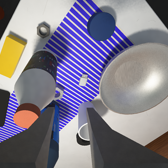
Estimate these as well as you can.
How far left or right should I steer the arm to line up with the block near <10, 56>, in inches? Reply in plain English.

Relative to the jaws, the side-to-side position of the block near <10, 56> is 5.3 inches left.

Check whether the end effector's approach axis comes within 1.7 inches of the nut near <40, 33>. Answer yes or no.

no

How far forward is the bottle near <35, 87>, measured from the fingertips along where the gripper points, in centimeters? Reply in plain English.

To be level with the bottle near <35, 87>, the gripper must still advance 5.8 centimeters.

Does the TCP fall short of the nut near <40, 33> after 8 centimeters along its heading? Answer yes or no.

yes

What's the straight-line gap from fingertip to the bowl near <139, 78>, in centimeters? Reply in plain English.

Measured from the fingertips, the bowl near <139, 78> is 31.3 centimeters away.

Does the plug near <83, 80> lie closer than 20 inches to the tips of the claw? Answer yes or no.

yes

